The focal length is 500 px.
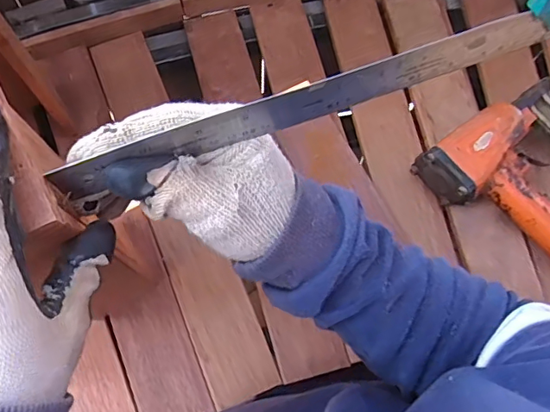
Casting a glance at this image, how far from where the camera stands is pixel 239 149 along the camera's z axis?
0.278m

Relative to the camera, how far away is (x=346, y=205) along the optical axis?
1.087 feet

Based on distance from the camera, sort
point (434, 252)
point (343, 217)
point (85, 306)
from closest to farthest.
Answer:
point (85, 306), point (343, 217), point (434, 252)

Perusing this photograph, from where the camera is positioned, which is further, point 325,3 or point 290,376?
point 325,3

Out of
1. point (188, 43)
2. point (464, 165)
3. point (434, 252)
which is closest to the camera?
point (464, 165)

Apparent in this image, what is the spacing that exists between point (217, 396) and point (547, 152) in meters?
0.419

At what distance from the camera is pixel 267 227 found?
28.6 centimetres

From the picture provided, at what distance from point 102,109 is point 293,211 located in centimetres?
33.8

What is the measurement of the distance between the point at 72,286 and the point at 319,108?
155mm

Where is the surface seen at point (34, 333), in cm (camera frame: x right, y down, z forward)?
(-9.8, 5.1, 20.6)

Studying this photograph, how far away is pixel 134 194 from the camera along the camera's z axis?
0.252m

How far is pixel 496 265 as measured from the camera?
1.667 feet

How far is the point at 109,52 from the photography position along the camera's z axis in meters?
0.571

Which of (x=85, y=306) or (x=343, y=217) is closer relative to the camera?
(x=85, y=306)

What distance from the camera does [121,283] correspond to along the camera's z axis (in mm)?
491

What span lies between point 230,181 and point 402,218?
0.996ft

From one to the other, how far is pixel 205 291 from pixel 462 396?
0.904ft

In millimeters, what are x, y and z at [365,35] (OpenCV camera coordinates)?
(110, -209, 602)

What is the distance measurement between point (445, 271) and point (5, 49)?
375mm

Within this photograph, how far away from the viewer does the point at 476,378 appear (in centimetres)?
28.4

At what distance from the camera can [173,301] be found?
49.6cm

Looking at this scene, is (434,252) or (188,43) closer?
(434,252)

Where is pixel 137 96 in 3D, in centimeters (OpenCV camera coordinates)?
(-15.7, -12.5, 55.7)
